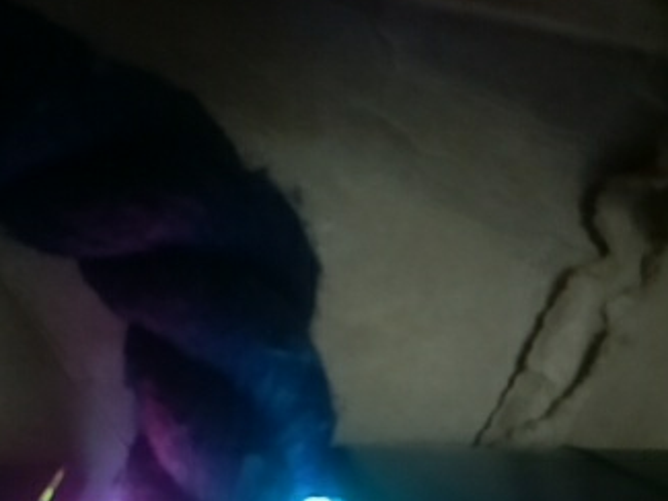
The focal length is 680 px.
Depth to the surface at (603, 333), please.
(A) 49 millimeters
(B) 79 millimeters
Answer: (B) 79 millimeters
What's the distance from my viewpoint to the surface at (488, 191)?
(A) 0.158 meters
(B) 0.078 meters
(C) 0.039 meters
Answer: (B) 0.078 meters
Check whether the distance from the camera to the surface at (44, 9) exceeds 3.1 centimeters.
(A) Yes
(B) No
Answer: (A) Yes
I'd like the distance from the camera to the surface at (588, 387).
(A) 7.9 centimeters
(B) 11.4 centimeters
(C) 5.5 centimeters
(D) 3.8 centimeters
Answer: (A) 7.9 centimeters
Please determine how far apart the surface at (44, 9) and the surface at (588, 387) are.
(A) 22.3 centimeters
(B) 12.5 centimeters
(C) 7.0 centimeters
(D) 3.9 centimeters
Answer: (C) 7.0 centimeters
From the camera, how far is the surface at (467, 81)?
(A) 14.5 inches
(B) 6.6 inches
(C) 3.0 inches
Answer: (C) 3.0 inches
